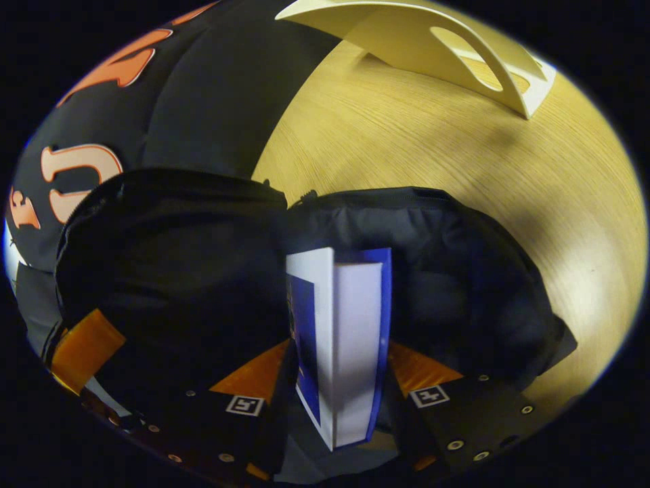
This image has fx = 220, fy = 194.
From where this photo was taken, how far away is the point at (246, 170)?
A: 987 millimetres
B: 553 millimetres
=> B
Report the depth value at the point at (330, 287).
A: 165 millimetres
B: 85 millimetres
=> B
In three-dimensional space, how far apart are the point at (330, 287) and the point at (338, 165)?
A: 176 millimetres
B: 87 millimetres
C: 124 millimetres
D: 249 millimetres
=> D
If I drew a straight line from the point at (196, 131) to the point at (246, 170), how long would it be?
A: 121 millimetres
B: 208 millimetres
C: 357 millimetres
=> B
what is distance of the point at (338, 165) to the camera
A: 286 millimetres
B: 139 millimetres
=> A
